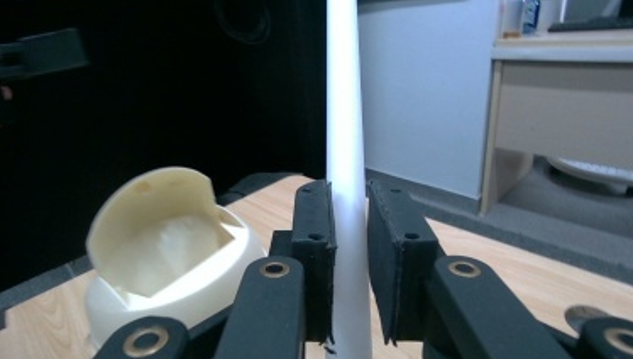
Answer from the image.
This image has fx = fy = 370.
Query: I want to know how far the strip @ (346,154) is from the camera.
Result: 9.9 cm.
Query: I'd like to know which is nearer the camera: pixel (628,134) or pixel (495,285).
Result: Pixel (495,285).
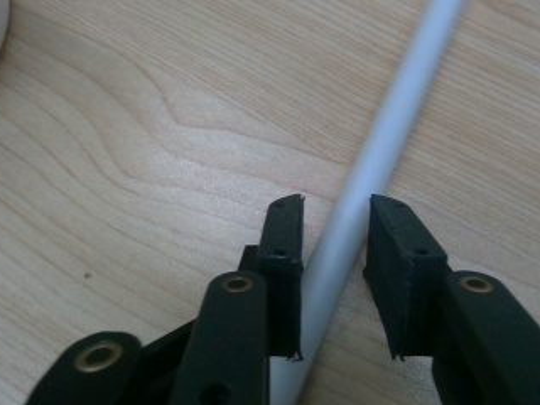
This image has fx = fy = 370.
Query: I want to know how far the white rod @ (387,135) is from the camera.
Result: 11.6 cm.
